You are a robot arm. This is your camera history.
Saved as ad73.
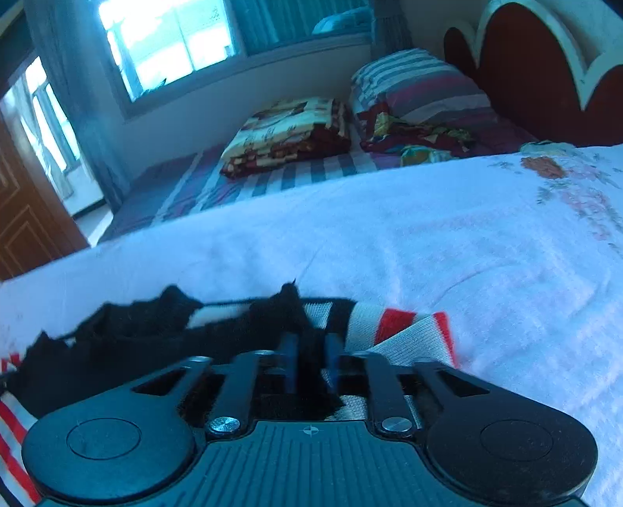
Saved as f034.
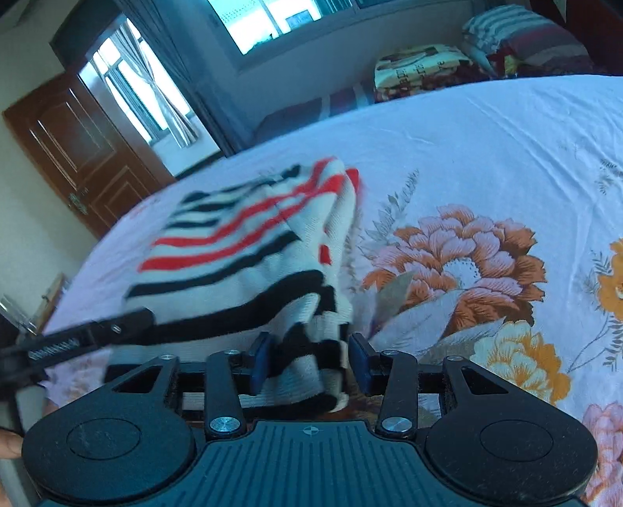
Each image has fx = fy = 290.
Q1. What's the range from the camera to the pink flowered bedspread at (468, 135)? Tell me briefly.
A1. Looks like 27.9 centimetres.

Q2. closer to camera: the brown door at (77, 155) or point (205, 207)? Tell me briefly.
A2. Point (205, 207), it seems.

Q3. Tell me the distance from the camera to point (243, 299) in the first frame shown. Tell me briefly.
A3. Looks like 21.3 centimetres.

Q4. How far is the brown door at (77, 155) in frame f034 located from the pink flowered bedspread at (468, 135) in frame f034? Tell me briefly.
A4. Approximately 241.8 centimetres.

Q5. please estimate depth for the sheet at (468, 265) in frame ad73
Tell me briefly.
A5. 19.7 centimetres, roughly.

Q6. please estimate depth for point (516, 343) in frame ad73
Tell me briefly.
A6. Looks like 14.2 centimetres.

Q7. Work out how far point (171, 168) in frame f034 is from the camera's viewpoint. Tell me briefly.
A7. Close to 371.9 centimetres.

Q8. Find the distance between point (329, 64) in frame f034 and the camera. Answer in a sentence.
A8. That's 155.1 centimetres.

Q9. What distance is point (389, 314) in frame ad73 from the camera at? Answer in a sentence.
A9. Point (389, 314) in frame ad73 sits about 17.8 centimetres away.

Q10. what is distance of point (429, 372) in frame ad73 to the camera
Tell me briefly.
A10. Depth: 7.7 centimetres.

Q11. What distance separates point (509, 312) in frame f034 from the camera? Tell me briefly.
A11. 13.9 centimetres, roughly.

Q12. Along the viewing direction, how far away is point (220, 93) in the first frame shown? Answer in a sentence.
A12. It's 147.3 centimetres away.

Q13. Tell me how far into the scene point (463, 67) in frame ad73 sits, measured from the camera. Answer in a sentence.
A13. The camera is 117.2 centimetres from point (463, 67) in frame ad73.

